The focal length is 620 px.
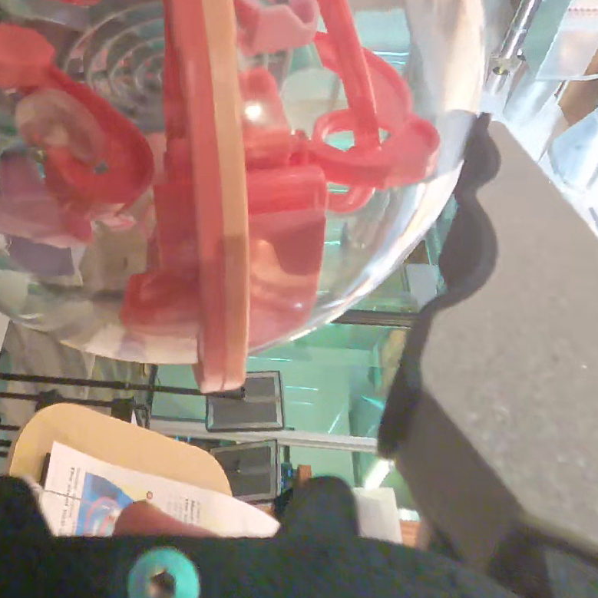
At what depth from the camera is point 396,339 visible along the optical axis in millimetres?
5004

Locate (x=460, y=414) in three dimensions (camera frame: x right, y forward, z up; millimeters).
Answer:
(16, 77, -11)

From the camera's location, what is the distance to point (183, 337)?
0.113m

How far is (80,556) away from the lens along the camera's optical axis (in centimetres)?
5.5

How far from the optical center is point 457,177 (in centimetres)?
13.2

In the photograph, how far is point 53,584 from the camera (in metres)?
0.053

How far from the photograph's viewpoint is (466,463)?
7.4 cm

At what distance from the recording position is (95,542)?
56 mm

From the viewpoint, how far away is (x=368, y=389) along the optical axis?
16.546 ft

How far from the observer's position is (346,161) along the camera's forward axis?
110mm
